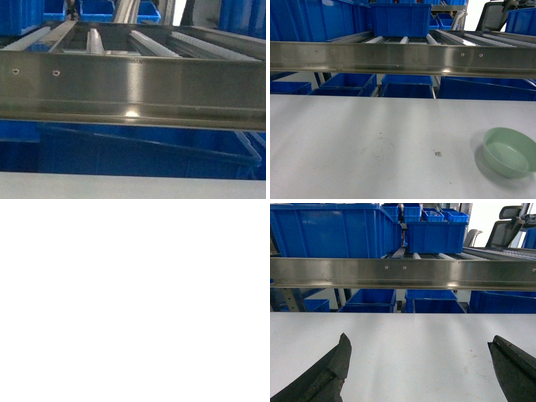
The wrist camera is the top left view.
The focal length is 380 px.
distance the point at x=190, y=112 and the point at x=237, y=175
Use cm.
Somewhere around 32.0 cm.
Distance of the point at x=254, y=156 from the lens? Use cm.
I'd estimate 84.9 cm.
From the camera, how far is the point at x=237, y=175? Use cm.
83.1 cm from the camera.
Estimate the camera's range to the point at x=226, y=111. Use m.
Roughly 0.590 m.
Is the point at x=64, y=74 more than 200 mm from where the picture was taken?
yes
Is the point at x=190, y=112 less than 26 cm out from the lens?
no
